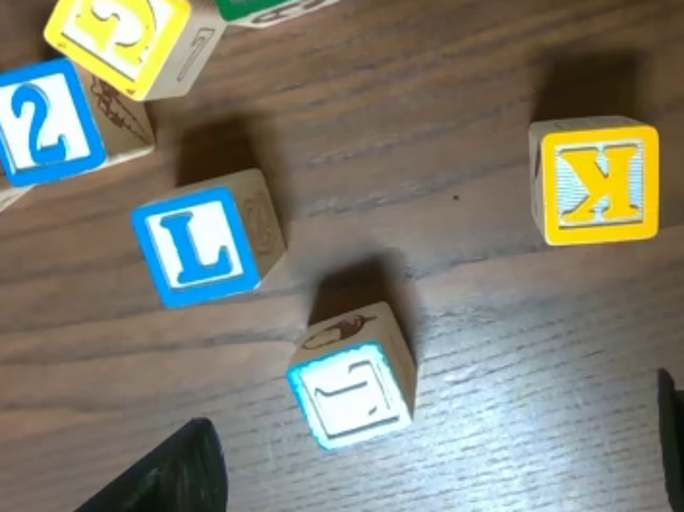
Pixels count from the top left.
- Would rotating the camera to the left push the yellow block at (118, 18) further from the centre of view?
- No
- If I add a logo on one half, which half keeps it off the yellow block at (118, 18), right or left?
- Right
